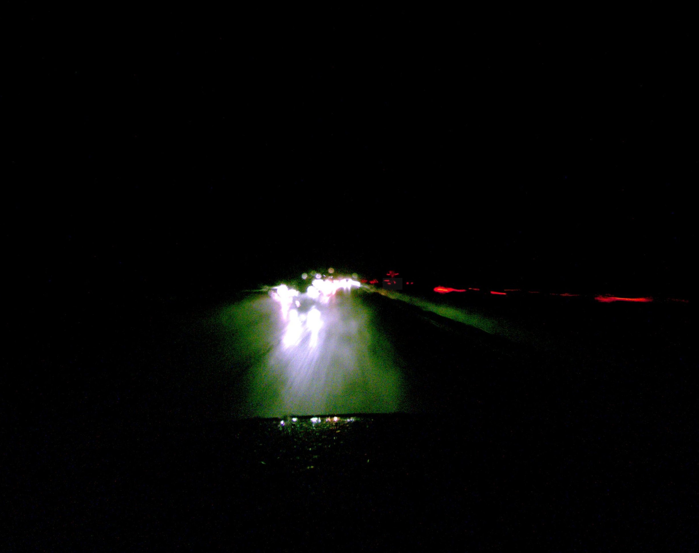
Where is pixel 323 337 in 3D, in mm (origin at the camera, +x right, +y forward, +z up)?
(-754, 7637, -1810)

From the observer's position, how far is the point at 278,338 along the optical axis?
784 centimetres

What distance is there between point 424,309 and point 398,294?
5.92 meters

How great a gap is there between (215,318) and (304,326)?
5.68 metres

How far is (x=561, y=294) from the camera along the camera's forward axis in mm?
18852

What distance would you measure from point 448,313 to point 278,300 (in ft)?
61.6

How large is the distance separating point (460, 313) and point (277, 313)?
9.67 metres

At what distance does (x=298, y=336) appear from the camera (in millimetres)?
8066

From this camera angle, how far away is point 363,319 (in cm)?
1105

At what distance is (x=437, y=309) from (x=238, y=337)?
6717mm

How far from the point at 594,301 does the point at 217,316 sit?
2225 cm

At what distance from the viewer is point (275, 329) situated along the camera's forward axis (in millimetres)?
9226

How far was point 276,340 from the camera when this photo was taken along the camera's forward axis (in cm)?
768

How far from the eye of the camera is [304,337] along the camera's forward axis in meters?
7.91

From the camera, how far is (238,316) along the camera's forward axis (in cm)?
1334

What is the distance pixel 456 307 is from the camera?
7.82m

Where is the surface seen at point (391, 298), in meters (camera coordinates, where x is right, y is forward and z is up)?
(2.97, 18.63, -1.59)

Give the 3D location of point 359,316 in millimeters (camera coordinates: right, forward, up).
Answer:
(441, 12047, -1877)
